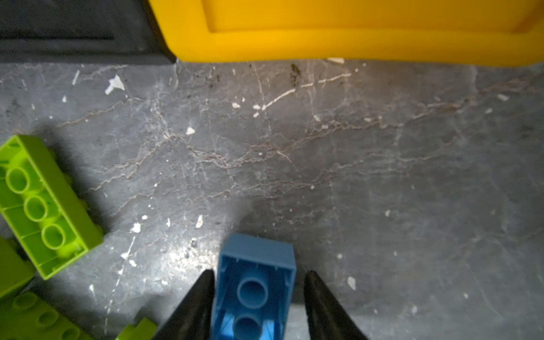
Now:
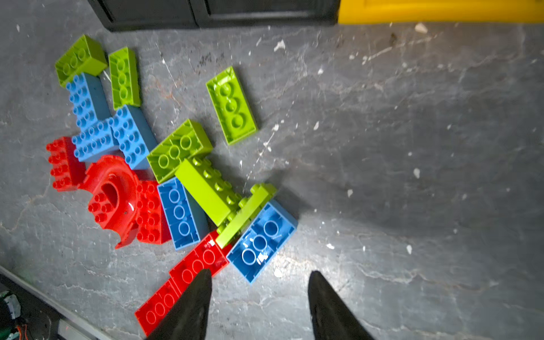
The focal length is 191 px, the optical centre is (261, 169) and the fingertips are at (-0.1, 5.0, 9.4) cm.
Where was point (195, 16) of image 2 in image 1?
out of view
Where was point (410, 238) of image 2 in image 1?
out of view
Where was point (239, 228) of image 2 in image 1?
out of view
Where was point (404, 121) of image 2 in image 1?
[327, 207]
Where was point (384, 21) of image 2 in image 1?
[253, 59]
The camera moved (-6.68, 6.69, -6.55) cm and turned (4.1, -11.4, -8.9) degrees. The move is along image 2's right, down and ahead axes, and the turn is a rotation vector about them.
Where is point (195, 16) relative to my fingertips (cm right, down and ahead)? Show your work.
Match in image 1: out of view, so can't triangulate
Depth ~ 16.7 cm
Right of the camera ~ -5.7 cm
Down from the camera ~ -12.6 cm
From the fingertips = (right, down, depth) - fingertips = (-5.7, -12.6, 16.7) - (-0.1, 5.0, 9.4) = (-5.6, -17.6, 7.3) cm
Is that point where the fingertips would close? no
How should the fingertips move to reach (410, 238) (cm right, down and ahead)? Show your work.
Match in image 1: out of view, so can't triangulate
Depth ~ 15.0 cm
Right of the camera ~ 11.8 cm
Down from the camera ~ 5.1 cm
From the fingertips = (right, down, depth) - fingertips = (11.8, 5.1, 15.0) - (-0.1, 5.0, 9.4) = (11.9, 0.1, 5.6) cm
Is that point where the fingertips would close? no
